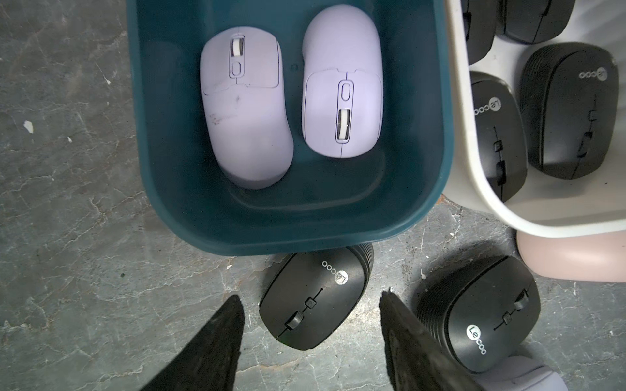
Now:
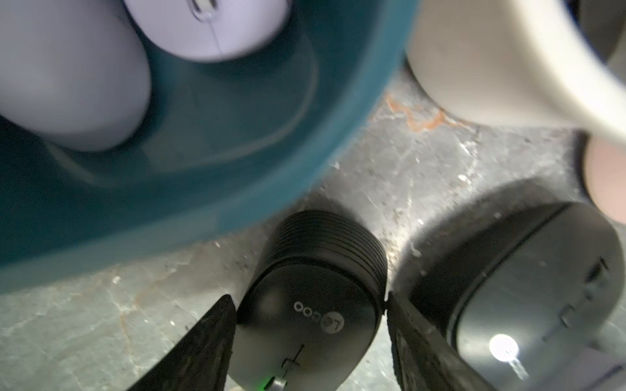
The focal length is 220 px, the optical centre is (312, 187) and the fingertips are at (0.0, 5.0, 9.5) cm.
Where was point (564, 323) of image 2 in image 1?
[505, 322]
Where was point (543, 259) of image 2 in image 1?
[494, 284]
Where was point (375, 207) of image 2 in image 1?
[401, 244]
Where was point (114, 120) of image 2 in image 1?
[271, 177]
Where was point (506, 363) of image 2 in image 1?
[474, 341]
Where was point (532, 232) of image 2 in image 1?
[488, 269]
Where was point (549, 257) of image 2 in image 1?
[497, 284]
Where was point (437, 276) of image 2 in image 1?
[436, 290]
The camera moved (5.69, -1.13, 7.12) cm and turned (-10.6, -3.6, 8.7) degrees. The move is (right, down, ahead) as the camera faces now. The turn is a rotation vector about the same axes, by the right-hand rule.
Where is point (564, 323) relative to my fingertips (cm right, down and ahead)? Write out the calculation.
Match in image 1: (505, 322)
Lens distortion: small
Corrected for the turn = (505, 322) rotated by (10.6, 3.6, -8.7) degrees = (529, 247)
Parallax in y = 247 - 323 = -76 px
Pixels from centre = 247 - 187 = 60 px
Depth = (focal length × move down - pixels from centre × move ahead) / parallax = (220 × (-1.13) - 60 × 7.12) / (-76) = (-248.6 - 427.2) / (-76) = -675.8 / (-76) = 8.9 cm
Right of the camera ≈ 10.2 cm
Down from the camera ≈ 5.2 cm
From the fingertips = (right, down, depth) - fingertips = (10.2, 5.2, 8.9) - (0.0, 5.0, 9.5) = (10.2, 0.2, -0.6) cm
Is that point where the fingertips would close? no
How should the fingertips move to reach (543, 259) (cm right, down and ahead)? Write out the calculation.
Match in image 1: (494, 284)
Lens distortion: small, but non-square pixels can throw off triangulation
Estimated depth ≈ 8.5 cm
Right of the camera = (x - centre x) × depth / focal length = (543 - 312) × 8.5 / 220 = 8.9 cm
Down from the camera = (y - centre y) × depth / focal length = (259 - 187) × 8.5 / 220 = 2.8 cm
From the fingertips = (right, down, depth) - fingertips = (8.9, 2.8, 8.5) - (0.0, 5.0, 9.5) = (8.9, -2.2, -1.0) cm
Is that point where the fingertips would close? no
